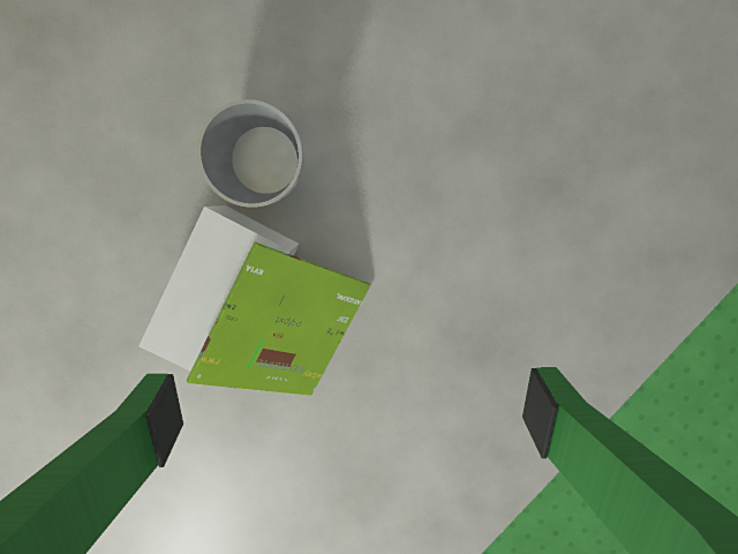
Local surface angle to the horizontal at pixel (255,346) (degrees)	39 deg
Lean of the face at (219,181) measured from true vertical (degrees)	5 deg
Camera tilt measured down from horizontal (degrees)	80 deg
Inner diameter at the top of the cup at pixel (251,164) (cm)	5.3 cm
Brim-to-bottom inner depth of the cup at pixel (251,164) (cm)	4.2 cm
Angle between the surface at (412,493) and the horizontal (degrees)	0 deg
